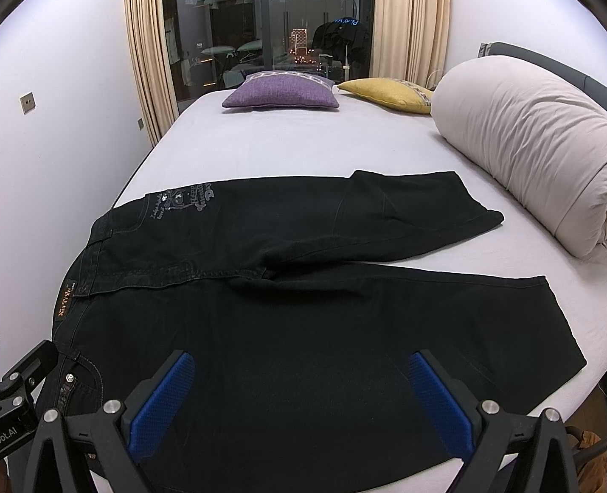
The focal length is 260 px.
is the point at 390,338 further away than 20 inches from cam

no

is the point at 518,293 further away than 23 inches from cam

no

is the point at 253,344 further away than 22 inches from cam

no

is the point at 305,242 further away than 20 inches from cam

no

